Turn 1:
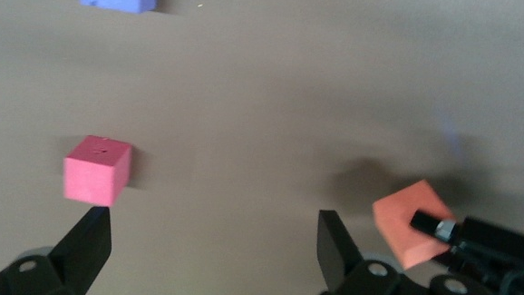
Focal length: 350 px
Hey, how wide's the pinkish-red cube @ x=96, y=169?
0.086 m
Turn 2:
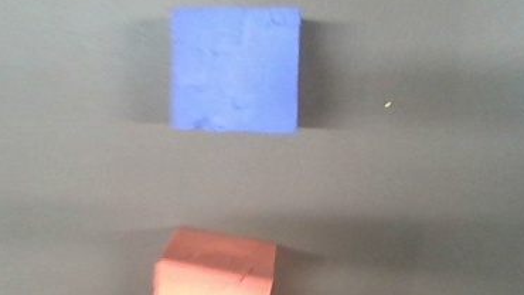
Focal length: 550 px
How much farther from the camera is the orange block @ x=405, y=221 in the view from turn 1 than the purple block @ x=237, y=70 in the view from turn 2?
0.116 m
